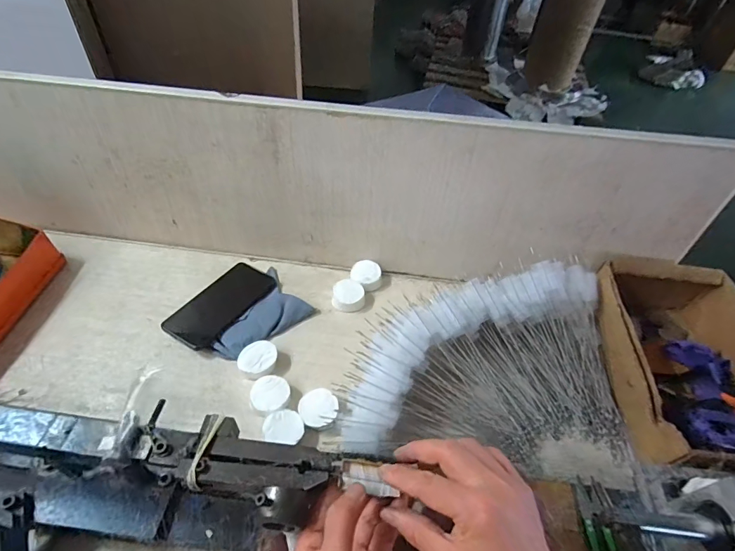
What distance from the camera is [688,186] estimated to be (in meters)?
0.53

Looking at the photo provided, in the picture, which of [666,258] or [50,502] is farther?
[666,258]

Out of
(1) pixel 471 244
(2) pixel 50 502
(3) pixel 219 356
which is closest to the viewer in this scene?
(2) pixel 50 502

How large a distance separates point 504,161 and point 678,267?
1.078 ft

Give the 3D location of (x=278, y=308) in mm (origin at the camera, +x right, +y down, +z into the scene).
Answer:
(-132, 48, 599)

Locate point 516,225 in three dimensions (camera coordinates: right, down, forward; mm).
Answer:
(220, -74, 599)

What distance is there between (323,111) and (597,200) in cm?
38.9

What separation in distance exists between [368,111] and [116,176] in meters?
0.40

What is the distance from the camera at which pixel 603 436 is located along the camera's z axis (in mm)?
510

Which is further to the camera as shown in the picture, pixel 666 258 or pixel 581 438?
pixel 666 258

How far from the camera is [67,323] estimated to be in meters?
0.57

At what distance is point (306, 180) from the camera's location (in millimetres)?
573

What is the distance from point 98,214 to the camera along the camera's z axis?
680 mm

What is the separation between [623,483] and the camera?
0.48 metres

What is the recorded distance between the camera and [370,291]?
2.117 feet

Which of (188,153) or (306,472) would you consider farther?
(188,153)

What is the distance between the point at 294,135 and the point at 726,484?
1.822ft

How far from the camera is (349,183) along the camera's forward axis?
1.875 ft

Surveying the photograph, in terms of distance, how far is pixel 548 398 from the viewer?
52.6cm

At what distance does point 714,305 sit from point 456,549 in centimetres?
59.6

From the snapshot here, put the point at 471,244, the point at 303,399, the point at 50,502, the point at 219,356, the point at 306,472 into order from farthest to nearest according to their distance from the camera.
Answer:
the point at 471,244 > the point at 219,356 > the point at 303,399 > the point at 50,502 > the point at 306,472

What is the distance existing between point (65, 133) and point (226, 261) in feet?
0.91

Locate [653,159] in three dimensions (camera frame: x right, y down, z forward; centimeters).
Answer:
(36.0, -14.6, 50.9)
